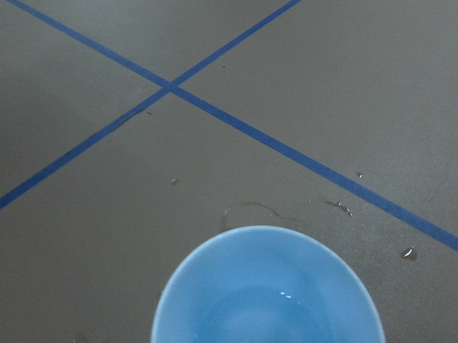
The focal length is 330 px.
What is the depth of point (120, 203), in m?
0.24
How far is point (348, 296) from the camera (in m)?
0.12
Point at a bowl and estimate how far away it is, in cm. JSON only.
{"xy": [258, 284], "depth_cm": 16.5}
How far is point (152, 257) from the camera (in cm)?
21.3
